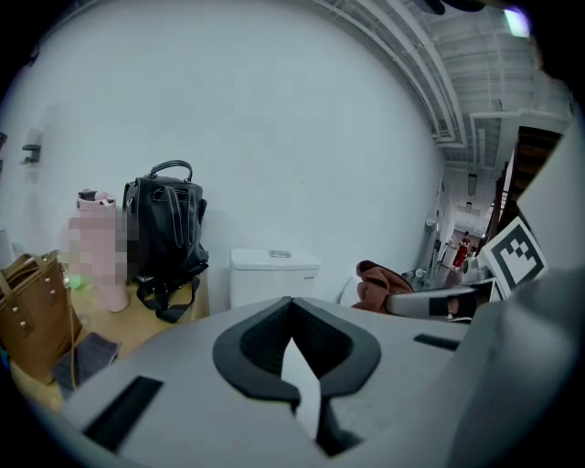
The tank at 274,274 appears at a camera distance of 0.47 metres.
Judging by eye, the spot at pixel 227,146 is 0.47 metres from the camera.
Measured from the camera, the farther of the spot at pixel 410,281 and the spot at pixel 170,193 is the spot at pixel 410,281.
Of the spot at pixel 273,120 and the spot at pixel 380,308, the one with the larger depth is the spot at pixel 273,120.
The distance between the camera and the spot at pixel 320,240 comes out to 0.80 metres.
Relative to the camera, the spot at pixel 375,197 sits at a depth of 0.93 metres.
